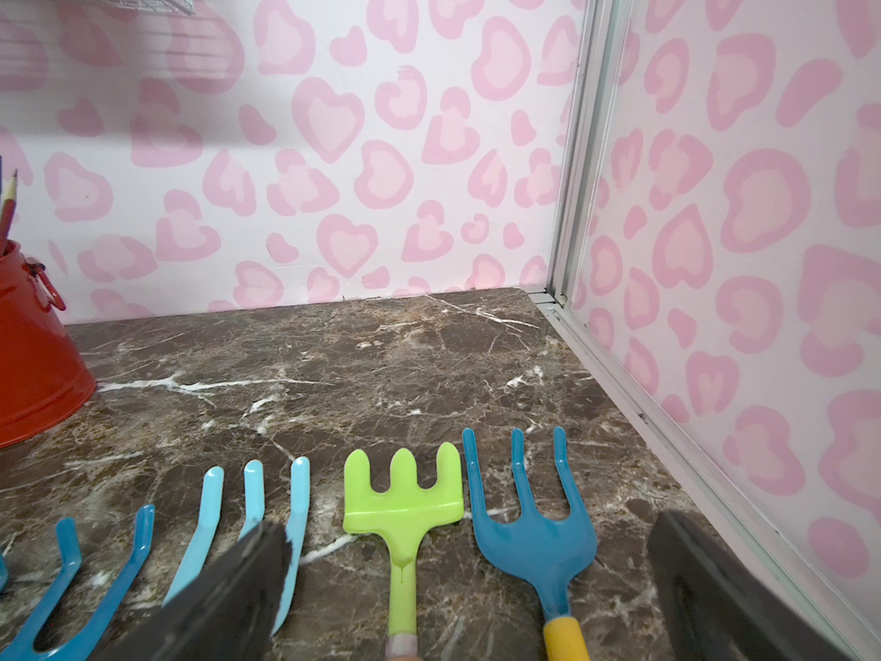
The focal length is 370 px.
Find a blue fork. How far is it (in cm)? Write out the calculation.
Pixel: (539, 549)
Opposite edges: (480, 550), (596, 536)
Apparent size = √((596 - 480)² + (550 - 536)²) = 117 px
Physical size ≈ 6.8 cm
Depth = focal length · physical size / apparent size = 370 · 6.8 / 117 = 21.5 cm
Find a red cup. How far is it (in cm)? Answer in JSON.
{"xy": [25, 345], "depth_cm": 26.4}
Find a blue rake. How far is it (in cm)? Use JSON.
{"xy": [117, 593], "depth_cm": 18.6}
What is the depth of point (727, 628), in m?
0.073
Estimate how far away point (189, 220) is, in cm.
41.9
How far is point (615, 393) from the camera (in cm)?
33.5
